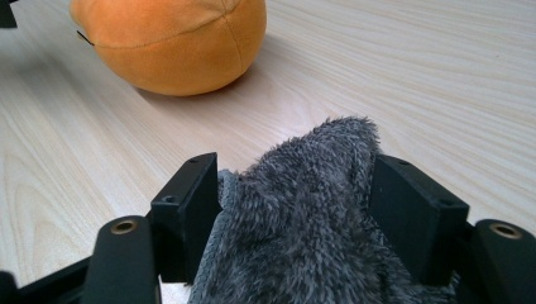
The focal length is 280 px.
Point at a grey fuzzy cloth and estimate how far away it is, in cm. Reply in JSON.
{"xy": [298, 250], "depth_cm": 10.2}
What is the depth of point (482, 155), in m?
0.163
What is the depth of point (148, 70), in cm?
18.1
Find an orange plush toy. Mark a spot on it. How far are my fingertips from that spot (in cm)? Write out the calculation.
Where the fingertips would meet: at (289, 167), depth ≈ 11.2 cm
Orange plush toy: at (180, 46), depth ≈ 17.0 cm
Forward = object depth - fingertip depth = 17.0 - 11.2 = 5.8 cm
Right of the fingertips ≈ -6.3 cm
Down from the fingertips ≈ -7.2 cm
Straight-line distance = sqrt(forward^2 + right^2 + down^2) = sqrt(5.8^2 + (-6.3)^2 + (-7.2)^2) = 11.2 cm
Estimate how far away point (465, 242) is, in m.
0.066
